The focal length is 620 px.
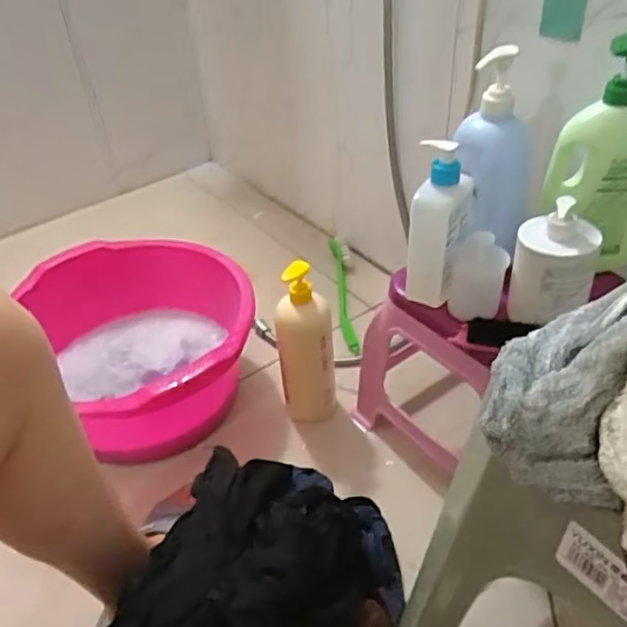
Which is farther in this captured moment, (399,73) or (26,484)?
(399,73)

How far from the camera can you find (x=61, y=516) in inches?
20.42

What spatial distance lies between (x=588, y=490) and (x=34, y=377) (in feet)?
1.225

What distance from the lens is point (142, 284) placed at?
3.452 ft

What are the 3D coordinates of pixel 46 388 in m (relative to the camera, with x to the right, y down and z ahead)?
(-0.202, 0.057, 0.466)

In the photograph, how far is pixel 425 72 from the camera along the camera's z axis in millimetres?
1030

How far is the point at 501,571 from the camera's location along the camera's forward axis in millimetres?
377

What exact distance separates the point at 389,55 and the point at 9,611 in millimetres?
991

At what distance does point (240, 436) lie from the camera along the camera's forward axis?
1.003 m

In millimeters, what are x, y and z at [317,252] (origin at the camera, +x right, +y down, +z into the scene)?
(8, -135, 1402)

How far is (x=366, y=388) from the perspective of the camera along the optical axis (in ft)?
3.039

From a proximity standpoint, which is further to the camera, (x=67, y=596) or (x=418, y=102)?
(x=418, y=102)

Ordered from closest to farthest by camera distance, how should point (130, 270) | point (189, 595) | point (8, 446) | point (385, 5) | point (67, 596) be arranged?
1. point (8, 446)
2. point (189, 595)
3. point (67, 596)
4. point (385, 5)
5. point (130, 270)

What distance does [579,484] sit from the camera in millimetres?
287

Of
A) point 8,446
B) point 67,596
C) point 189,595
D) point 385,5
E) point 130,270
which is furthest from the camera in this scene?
point 130,270

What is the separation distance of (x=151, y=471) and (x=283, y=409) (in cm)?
22.6

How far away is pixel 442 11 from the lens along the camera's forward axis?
896 mm

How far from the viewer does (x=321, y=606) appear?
0.530m

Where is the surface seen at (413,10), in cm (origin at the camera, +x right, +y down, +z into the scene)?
(14.4, -43.7, 91.8)

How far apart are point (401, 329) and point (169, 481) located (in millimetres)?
394

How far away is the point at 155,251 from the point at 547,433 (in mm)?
855

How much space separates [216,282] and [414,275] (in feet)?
1.298

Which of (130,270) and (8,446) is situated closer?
(8,446)
